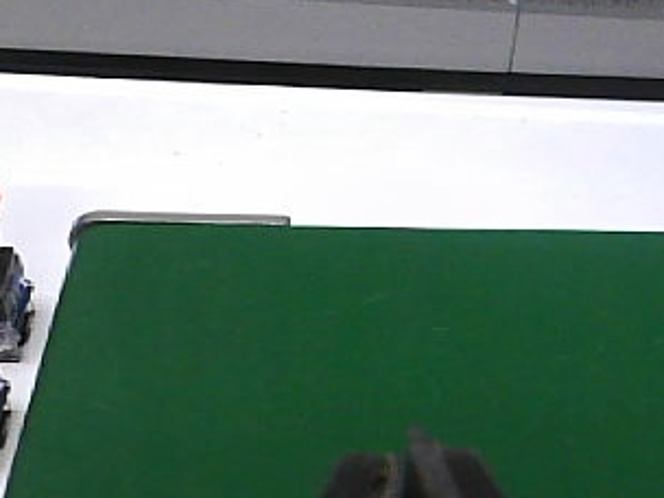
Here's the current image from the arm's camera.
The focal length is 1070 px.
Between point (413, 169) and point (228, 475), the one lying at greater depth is point (413, 169).
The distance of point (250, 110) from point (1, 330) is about 7.6 inches.
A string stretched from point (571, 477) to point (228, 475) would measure 4.0 inches.
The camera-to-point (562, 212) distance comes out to 19.9 inches.
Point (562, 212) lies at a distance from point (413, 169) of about 3.0 inches.
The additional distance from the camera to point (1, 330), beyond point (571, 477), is 4.3 inches.
